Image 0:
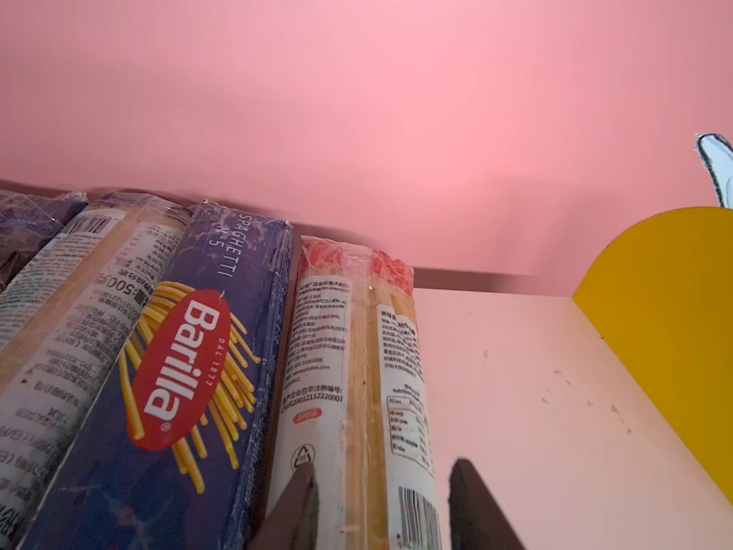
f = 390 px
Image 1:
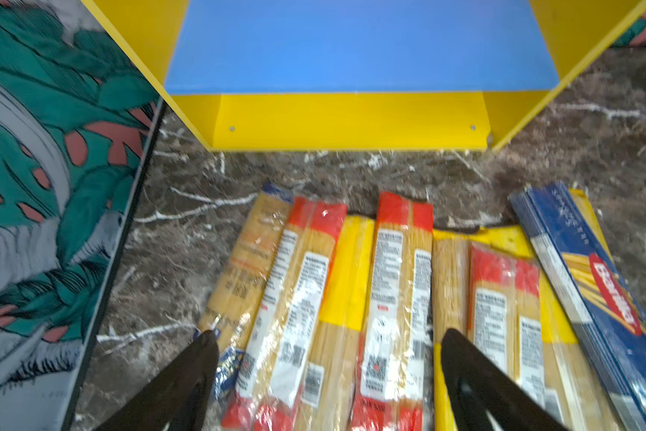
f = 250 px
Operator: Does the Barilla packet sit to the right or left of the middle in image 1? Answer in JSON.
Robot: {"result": "right"}
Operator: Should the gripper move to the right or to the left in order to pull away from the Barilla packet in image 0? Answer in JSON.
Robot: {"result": "right"}
